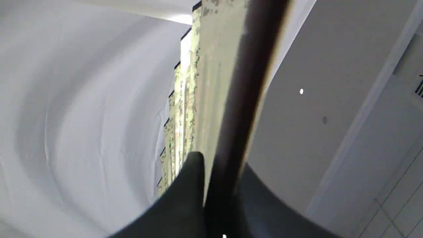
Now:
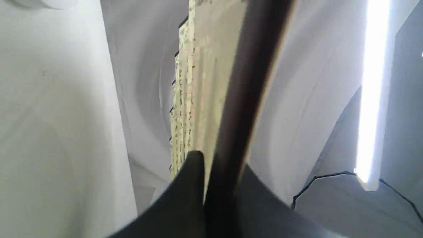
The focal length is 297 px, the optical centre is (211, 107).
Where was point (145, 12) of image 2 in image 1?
[22, 55]
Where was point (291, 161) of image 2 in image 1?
hidden
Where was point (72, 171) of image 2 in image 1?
out of view
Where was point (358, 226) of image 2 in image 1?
out of view
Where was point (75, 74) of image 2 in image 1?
out of view
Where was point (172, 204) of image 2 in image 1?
on the gripper
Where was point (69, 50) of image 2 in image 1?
out of view
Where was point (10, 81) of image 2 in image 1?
out of view
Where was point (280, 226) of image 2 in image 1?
on the gripper
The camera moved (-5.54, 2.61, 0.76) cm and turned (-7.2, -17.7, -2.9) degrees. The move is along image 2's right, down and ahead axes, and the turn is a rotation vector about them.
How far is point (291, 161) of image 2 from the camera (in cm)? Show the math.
Match in image 1: hidden, so can't triangulate
Estimated depth ≈ 210.9 cm
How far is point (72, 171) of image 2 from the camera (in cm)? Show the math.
Match in image 1: out of view, so can't triangulate
Estimated depth ≈ 40.7 cm
